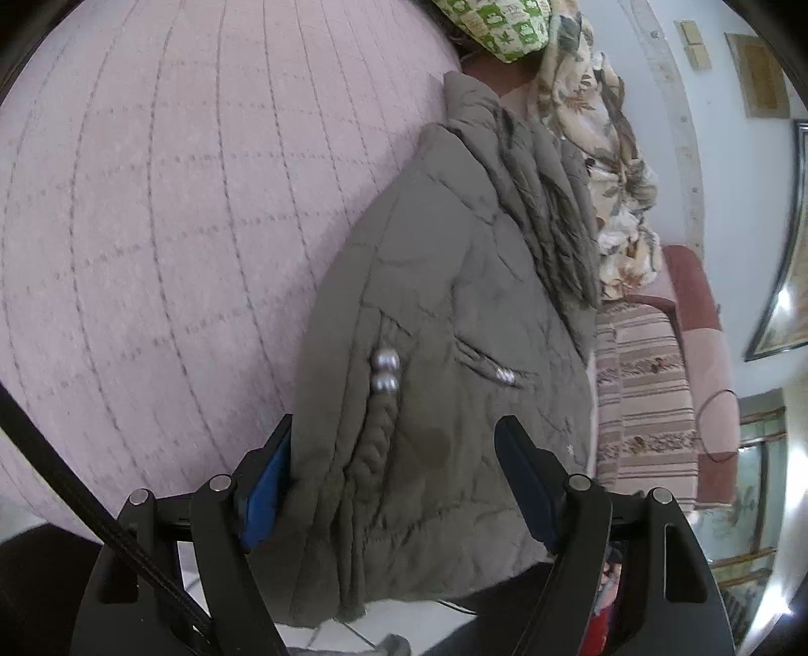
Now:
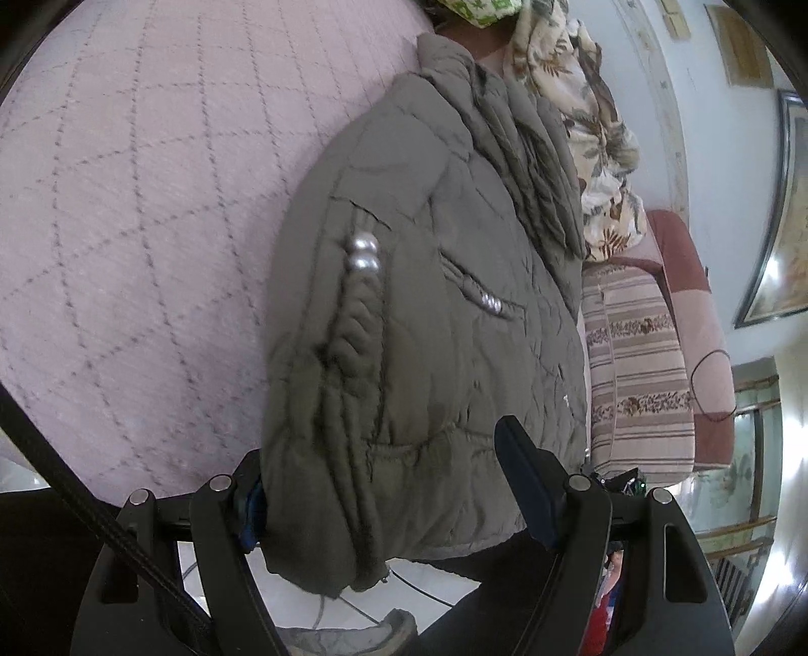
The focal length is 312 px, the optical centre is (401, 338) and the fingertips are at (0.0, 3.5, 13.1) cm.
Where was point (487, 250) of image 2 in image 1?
[504, 323]
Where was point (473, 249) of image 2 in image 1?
[491, 324]
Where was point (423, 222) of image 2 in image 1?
[444, 312]
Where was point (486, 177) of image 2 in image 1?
[509, 239]
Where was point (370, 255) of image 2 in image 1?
[391, 374]
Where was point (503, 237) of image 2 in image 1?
[521, 301]
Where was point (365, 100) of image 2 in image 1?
[392, 158]
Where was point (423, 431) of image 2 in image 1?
[416, 515]
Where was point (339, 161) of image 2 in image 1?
[368, 253]
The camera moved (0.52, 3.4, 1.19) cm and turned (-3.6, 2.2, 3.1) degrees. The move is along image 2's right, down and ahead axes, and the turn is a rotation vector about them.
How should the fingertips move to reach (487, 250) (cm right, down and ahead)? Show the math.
Same point in image 1: (504, 323)
Lens distortion: too large to triangulate
Estimated depth ≈ 21.2 cm
Right of the camera ≈ 6.1 cm
Down from the camera ≈ -6.3 cm
From the fingertips = (right, down, depth) - fingertips = (6.1, -6.3, 21.2) - (0.0, 3.5, 13.1) = (6.1, -9.8, 8.1) cm
Between the fingers? no
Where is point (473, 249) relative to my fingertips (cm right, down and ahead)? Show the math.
Same point in image 1: (491, 324)
Lens distortion: too large to triangulate
Estimated depth ≈ 19.5 cm
Right of the camera ≈ 4.7 cm
Down from the camera ≈ -5.9 cm
From the fingertips = (right, down, depth) - fingertips = (4.7, -5.9, 19.5) - (0.0, 3.5, 13.1) = (4.7, -9.4, 6.4) cm
Between the fingers? no
